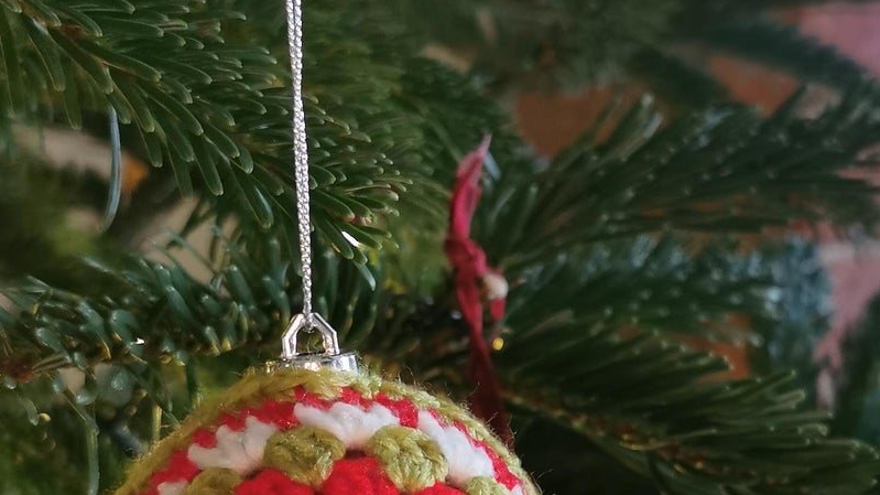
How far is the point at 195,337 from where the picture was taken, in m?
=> 0.361m
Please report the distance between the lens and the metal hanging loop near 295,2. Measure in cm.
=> 34.5cm
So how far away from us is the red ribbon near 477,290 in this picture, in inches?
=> 15.3in
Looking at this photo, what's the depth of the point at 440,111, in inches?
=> 16.4in
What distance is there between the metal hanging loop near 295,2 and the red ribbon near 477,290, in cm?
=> 6.8cm
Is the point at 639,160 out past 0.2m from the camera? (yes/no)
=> yes
